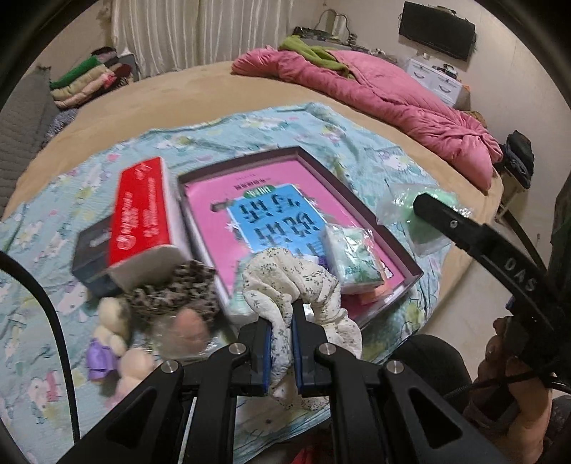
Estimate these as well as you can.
Prompt: Farther one, the spot at (410, 266) or the spot at (296, 286)?
Response: the spot at (410, 266)

Prompt: Compare the spot at (430, 345) with the spot at (354, 381): which one is closer to the camera?
Response: the spot at (354, 381)

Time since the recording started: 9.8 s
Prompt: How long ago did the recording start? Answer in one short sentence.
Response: The recording started 9.8 s ago.

Prompt: Could you figure out which of the spot at (320, 319) and the spot at (371, 223) is farther away?
Response: the spot at (371, 223)

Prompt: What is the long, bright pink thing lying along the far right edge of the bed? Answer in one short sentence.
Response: It looks like a rolled or bunched-up quilt or blanket.

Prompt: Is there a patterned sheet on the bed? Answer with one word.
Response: Yes

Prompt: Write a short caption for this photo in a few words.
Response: Robot gripper above a cluttered bed

Prompt: Checking: how far is the spot at (236, 309) from my camera right now in meters?
Response: around 0.178 m

